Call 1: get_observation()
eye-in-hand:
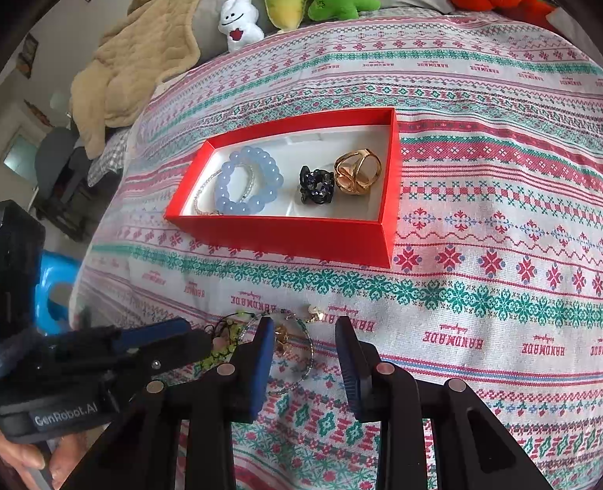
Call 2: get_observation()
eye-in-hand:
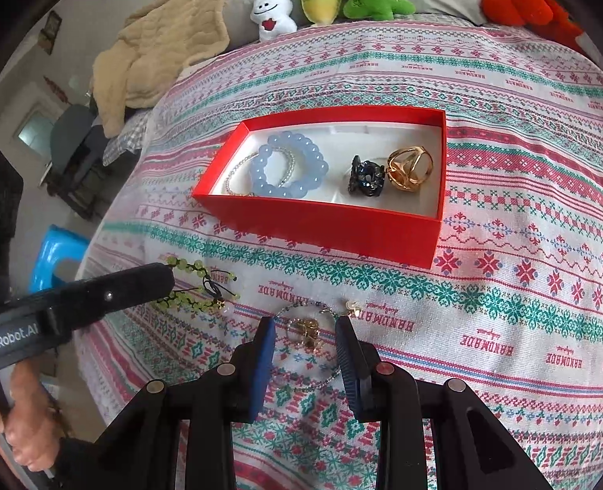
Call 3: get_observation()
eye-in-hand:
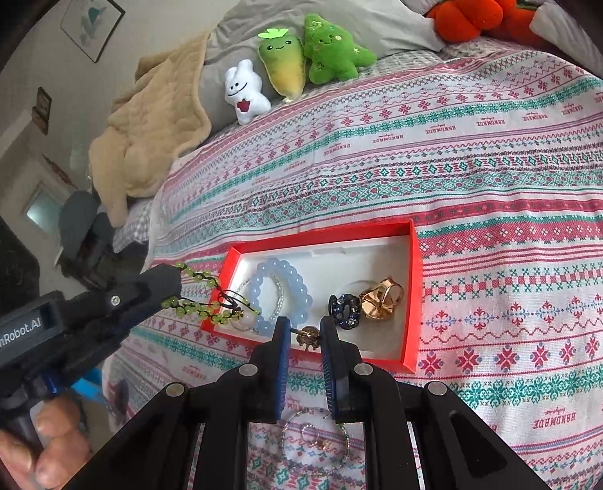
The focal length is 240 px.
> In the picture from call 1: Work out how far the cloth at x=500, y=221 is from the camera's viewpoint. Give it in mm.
121 mm
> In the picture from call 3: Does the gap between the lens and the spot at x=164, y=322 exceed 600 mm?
no
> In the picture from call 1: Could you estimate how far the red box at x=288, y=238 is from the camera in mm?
149 mm
